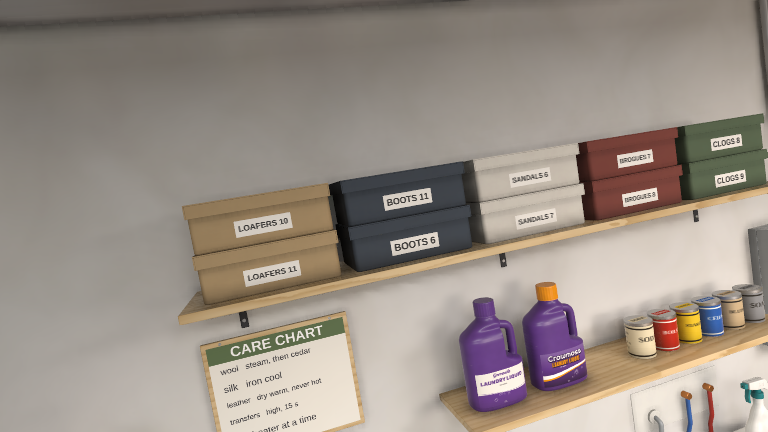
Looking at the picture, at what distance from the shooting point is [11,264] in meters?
1.02

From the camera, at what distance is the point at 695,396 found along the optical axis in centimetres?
156.6

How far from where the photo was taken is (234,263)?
3.077 ft

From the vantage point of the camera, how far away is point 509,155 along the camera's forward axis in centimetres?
110.1

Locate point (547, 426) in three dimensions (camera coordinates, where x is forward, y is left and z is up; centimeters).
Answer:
(141.1, -52.7, -67.8)

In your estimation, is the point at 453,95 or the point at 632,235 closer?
the point at 453,95

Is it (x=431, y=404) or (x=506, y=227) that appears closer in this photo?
(x=506, y=227)

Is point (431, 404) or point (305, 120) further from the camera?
point (431, 404)

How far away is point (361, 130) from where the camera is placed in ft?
4.03

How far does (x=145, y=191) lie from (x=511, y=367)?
1.05 meters

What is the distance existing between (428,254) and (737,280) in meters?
1.33

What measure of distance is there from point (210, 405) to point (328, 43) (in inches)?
39.85

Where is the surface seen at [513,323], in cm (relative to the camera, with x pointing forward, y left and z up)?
(137.0, -40.5, -33.6)

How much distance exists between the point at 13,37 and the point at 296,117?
657 millimetres

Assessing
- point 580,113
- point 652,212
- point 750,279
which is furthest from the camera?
point 750,279

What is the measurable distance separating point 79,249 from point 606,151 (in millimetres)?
1363

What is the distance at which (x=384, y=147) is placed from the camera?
124.7 centimetres

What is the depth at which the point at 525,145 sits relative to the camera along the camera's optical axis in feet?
4.48

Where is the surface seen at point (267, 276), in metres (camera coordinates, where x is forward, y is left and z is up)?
(0.956, 0.254, -0.132)

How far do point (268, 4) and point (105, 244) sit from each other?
0.72 meters

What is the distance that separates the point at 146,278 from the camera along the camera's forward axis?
3.585ft

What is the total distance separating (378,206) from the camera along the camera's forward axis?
1.02 meters

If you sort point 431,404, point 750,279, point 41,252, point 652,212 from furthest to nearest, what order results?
point 750,279 → point 431,404 → point 652,212 → point 41,252
